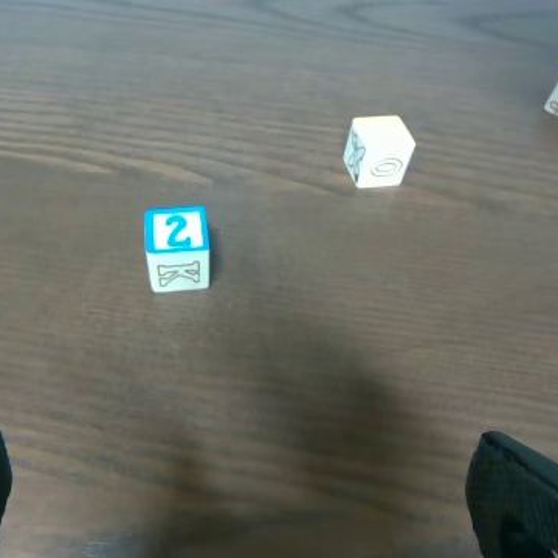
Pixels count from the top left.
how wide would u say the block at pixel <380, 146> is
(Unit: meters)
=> approximately 0.040 meters
